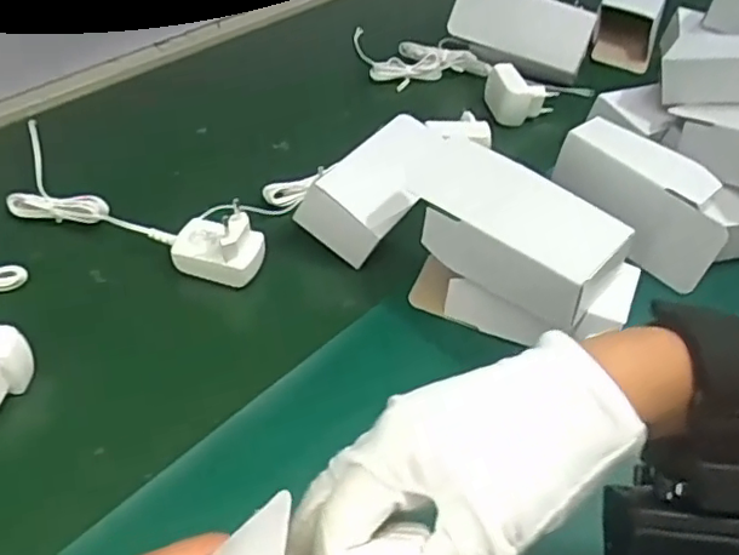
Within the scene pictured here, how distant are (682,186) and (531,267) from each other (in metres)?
0.195

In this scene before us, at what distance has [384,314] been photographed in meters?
0.476

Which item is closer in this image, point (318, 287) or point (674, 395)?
point (674, 395)

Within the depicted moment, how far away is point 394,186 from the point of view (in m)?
0.579

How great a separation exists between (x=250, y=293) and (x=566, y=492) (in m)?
0.330

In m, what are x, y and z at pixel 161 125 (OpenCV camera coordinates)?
(-0.195, -0.143, 0.645)

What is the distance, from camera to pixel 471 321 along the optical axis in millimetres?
476

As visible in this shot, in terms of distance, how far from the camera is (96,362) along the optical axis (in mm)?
468

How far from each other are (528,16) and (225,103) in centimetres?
32.6

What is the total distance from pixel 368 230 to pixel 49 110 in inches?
13.43

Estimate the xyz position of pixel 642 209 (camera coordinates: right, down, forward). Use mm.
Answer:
(208, -52, 525)

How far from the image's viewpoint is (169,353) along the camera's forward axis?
483 millimetres

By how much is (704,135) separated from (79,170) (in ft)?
1.777

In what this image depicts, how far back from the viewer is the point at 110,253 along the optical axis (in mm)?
516

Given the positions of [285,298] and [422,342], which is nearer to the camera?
[422,342]

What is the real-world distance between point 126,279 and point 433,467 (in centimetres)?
35.0

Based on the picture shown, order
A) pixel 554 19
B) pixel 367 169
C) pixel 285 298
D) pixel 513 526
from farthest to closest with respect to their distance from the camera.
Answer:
pixel 554 19 > pixel 367 169 > pixel 285 298 > pixel 513 526

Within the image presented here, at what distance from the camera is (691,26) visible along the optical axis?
660 millimetres

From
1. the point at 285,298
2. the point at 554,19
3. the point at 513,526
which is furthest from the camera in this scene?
the point at 554,19

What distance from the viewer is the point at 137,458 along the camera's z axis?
45.8 centimetres

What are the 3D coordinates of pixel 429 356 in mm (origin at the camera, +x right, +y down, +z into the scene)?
(39, 51, 443)

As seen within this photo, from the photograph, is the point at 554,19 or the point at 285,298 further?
the point at 554,19

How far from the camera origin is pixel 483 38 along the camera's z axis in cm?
73.1
